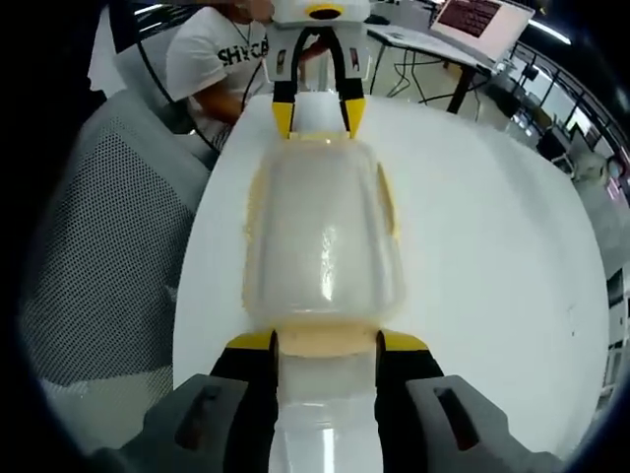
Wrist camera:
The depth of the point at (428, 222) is 0.207 m.
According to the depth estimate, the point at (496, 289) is 0.173 m from the camera.
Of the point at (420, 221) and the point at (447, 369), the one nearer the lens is the point at (447, 369).
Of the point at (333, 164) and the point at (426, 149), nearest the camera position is the point at (333, 164).
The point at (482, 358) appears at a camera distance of 0.141 m.
